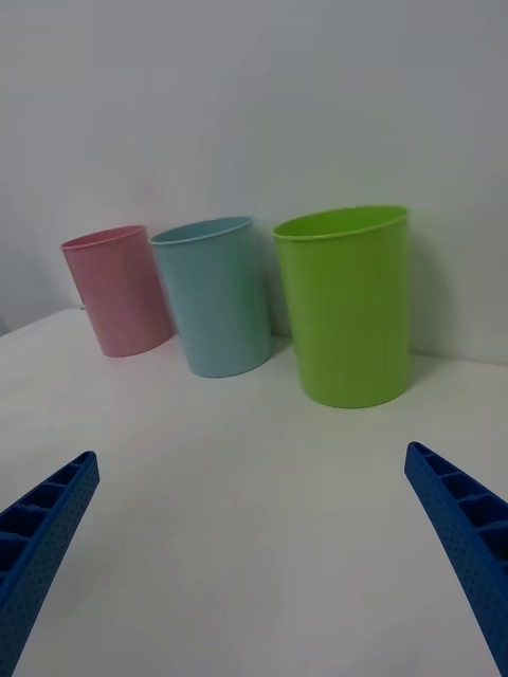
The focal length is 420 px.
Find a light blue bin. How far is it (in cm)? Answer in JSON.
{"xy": [214, 296], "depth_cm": 60.2}
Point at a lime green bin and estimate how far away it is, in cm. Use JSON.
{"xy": [347, 306], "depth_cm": 46.5}
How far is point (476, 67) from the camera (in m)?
0.427
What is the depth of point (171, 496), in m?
0.442
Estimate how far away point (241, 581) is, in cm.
33.8
